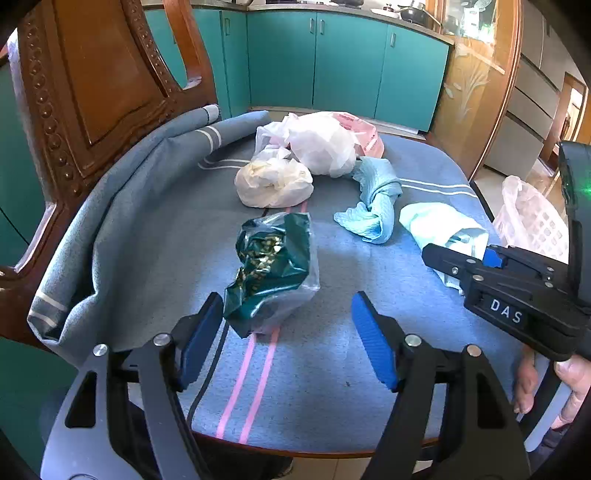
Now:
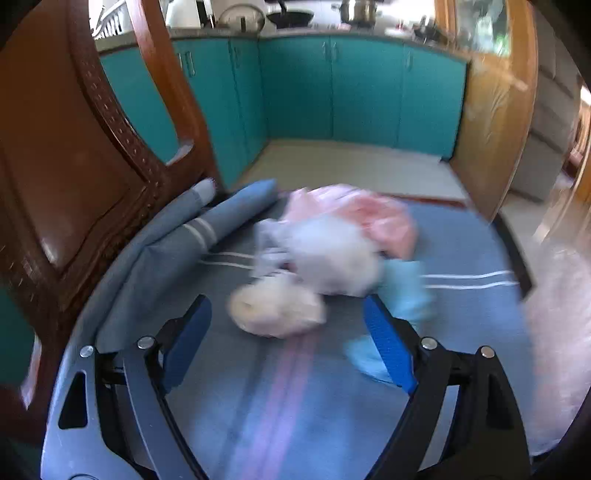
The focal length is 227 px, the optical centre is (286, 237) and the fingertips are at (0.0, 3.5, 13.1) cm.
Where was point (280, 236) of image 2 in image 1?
[277, 131]
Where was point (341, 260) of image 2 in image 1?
[327, 139]
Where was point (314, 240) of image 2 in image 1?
[307, 127]
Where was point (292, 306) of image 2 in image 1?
[288, 171]
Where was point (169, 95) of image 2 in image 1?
[184, 39]
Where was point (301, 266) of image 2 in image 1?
[295, 145]
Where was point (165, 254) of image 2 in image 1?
[181, 146]
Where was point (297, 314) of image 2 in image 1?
[293, 177]
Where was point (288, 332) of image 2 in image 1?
[283, 197]
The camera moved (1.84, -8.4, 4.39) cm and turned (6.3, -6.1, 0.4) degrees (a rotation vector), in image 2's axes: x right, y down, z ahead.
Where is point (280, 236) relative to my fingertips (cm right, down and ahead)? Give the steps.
Match in image 1: (277, 131)
Lens distortion: too large to triangulate
Depth by eye ≈ 17.8 cm
Right of the camera = (x - centre x) · depth / focal length = (280 - 286) · 17.8 / 227 = -0.5 cm
Down from the camera = (y - centre y) · depth / focal length = (236 - 237) · 17.8 / 227 = -0.1 cm
From the fingertips = (right, down, depth) - fingertips = (-0.5, -0.1, 17.8) - (0.0, 3.5, 13.1) = (-0.5, -3.6, 4.7) cm
Between the fingers? no
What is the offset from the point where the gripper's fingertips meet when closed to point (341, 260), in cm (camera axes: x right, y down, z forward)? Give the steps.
Match in image 1: (327, 139)
Lens distortion: too large to triangulate
Depth by eye ≈ 14.2 cm
Right of the camera = (x - centre x) · depth / focal length = (341 - 286) · 14.2 / 227 = 3.4 cm
Down from the camera = (y - centre y) · depth / focal length = (260 - 237) · 14.2 / 227 = 1.4 cm
From the fingertips = (right, down, depth) - fingertips = (3.4, 1.4, 14.2) - (0.0, 3.5, 13.1) = (3.4, -2.1, 1.1) cm
Between the fingers? no
